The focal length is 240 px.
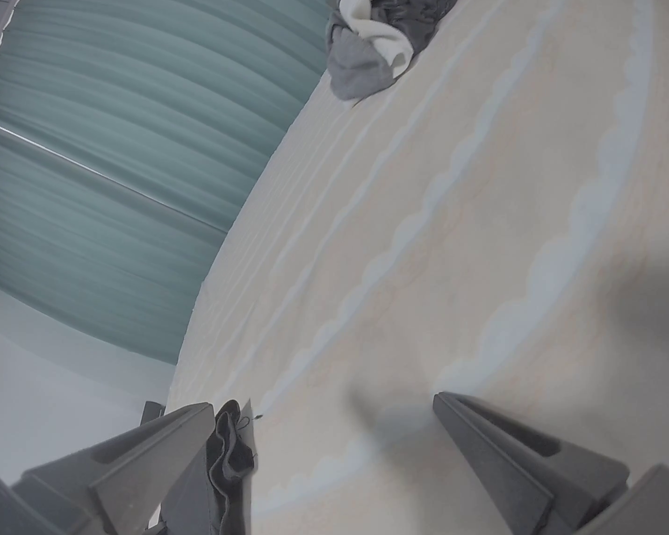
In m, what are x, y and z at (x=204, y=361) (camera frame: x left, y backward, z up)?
(0.263, -0.429, -0.190)

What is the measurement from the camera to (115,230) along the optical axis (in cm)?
130.9

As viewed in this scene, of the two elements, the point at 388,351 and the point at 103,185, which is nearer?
the point at 388,351

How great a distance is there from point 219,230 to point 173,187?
42.2cm

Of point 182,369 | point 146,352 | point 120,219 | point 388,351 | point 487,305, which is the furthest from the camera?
point 146,352

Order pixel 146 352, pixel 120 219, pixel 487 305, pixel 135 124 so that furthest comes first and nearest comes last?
pixel 146 352, pixel 120 219, pixel 135 124, pixel 487 305

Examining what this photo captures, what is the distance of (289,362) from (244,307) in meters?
0.191

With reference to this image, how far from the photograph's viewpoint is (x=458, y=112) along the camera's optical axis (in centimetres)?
13.5

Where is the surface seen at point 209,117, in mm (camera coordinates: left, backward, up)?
(715, -1196, 899)

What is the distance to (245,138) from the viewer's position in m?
1.324

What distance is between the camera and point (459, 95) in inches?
5.51

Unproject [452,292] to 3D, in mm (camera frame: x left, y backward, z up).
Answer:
(-49, -96, -10)

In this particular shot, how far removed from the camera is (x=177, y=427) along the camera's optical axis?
0.059 m

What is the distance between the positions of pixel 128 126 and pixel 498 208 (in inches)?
71.53

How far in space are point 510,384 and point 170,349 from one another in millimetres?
2610

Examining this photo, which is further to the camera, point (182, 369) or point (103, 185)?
point (103, 185)

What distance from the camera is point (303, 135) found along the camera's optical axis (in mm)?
587

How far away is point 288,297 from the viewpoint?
0.225m

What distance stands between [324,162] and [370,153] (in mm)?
119

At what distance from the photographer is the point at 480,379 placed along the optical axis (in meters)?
0.071

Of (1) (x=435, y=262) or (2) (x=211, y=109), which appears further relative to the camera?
(2) (x=211, y=109)

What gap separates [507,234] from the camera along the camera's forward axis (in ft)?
0.277

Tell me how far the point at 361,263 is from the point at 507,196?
0.091 m
